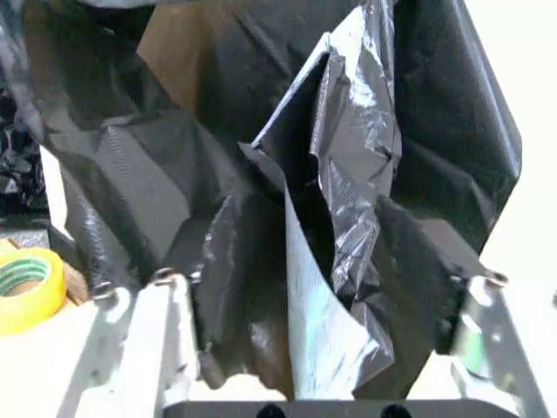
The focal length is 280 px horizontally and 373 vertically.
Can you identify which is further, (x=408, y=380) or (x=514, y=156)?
(x=408, y=380)

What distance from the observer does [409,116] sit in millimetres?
243

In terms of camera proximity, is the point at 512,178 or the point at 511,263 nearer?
the point at 512,178

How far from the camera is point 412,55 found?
0.767 ft

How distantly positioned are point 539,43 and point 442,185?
110 mm

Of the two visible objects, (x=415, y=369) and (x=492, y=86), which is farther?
(x=415, y=369)

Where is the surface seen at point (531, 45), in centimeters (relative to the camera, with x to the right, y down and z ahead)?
(20.5, -9.9, 22.3)

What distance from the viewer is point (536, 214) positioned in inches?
9.86

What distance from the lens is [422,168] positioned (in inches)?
9.49

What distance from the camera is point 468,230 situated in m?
0.224

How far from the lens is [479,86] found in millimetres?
208

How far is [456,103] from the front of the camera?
0.217 m

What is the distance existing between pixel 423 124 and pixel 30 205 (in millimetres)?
899

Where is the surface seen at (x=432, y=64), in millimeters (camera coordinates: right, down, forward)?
(126, -89, 225)

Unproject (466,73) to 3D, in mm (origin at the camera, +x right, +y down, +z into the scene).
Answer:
(145, -78, 210)

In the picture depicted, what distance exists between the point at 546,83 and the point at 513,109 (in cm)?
2.3

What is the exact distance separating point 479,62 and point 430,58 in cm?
3.3

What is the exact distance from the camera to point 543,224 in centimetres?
25.0

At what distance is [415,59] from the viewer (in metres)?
0.232

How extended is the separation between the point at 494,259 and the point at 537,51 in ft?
0.463

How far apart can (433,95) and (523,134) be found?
0.292 feet
